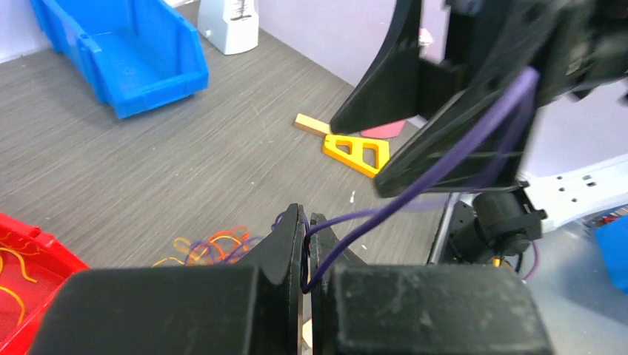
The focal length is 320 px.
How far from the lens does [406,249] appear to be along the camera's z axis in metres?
0.504

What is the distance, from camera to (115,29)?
585 millimetres

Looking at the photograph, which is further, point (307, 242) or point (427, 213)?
point (427, 213)

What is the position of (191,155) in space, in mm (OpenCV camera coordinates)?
(-186, -34, 485)

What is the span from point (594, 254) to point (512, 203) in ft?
1.280

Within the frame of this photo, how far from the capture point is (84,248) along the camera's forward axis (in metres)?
0.365

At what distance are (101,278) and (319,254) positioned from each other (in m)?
0.064

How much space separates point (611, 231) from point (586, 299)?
192 mm

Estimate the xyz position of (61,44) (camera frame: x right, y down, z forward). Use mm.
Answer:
(-400, -212, 501)

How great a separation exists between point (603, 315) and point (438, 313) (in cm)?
74.9

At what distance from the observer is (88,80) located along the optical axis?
0.500 metres

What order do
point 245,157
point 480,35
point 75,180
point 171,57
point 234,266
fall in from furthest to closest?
point 171,57 > point 245,157 > point 75,180 > point 480,35 > point 234,266

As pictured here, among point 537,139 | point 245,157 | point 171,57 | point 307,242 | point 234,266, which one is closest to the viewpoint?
point 234,266

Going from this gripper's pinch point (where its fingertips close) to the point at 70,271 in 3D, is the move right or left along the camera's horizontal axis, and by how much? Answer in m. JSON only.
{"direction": "left", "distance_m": 0.234}

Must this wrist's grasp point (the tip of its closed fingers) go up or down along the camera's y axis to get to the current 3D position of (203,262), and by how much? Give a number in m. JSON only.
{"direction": "down", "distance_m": 0.086}

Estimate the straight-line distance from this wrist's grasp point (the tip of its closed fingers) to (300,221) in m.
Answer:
0.029

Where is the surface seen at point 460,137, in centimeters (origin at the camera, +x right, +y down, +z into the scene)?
(7.9, -2.2, 17.2)

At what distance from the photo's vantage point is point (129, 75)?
1.767 feet

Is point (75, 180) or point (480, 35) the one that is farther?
point (75, 180)

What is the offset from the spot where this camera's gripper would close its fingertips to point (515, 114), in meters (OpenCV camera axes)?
(0.107, -0.051, 0.014)

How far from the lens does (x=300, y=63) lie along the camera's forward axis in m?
0.722

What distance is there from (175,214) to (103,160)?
13.0cm

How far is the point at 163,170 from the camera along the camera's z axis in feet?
1.494

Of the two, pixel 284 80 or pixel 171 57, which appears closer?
pixel 171 57

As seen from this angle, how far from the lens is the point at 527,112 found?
0.523 ft

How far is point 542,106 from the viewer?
15.7 cm

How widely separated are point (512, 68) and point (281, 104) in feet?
1.651
